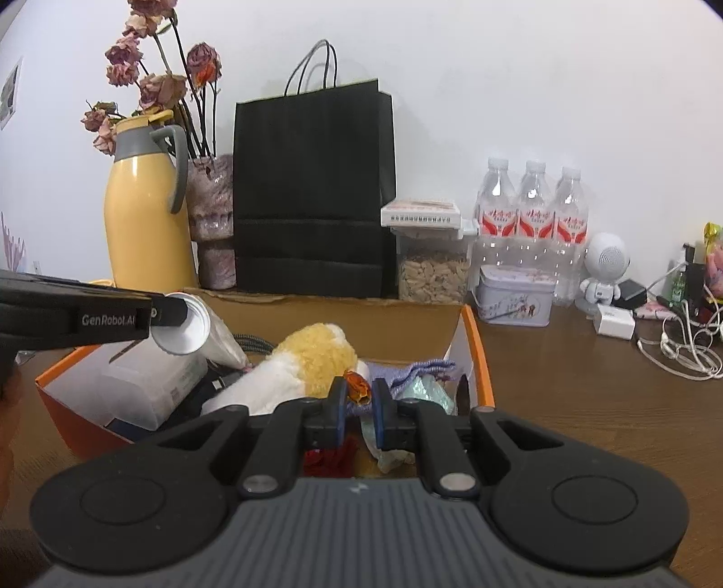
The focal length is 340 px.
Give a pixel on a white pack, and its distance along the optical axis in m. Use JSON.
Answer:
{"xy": [149, 385], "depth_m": 0.204}

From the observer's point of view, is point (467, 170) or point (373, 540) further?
point (467, 170)

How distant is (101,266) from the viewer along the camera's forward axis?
83.3 cm

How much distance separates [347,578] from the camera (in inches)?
1.35

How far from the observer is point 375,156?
0.422 m

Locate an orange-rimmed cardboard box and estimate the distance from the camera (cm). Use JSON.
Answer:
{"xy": [476, 345], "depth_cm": 23.7}

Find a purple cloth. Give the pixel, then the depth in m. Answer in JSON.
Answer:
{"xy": [420, 369], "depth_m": 0.227}

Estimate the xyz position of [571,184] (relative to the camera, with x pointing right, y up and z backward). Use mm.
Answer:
(333, 185, -433)

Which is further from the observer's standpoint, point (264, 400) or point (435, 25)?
point (435, 25)

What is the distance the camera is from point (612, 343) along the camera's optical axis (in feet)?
1.190

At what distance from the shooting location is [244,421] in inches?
3.26

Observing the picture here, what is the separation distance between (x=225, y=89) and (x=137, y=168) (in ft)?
0.997

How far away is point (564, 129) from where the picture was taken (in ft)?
1.408

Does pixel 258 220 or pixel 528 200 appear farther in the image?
pixel 258 220

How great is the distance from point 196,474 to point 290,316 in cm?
30.4

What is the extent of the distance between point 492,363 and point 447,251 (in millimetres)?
168

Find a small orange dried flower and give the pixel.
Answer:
(357, 389)

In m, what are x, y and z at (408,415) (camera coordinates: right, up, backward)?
(0.014, -0.034, -0.096)

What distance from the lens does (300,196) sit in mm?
480

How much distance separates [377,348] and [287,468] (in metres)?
0.285

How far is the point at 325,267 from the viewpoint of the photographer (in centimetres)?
50.1
